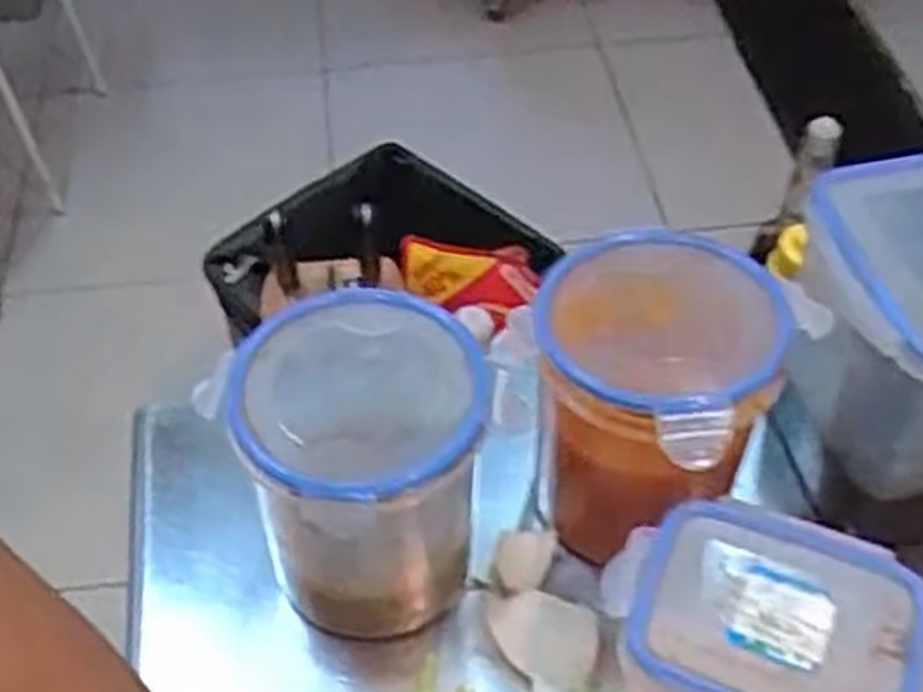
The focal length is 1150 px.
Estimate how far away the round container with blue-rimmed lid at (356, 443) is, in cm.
63.1
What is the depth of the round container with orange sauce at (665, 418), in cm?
64.7
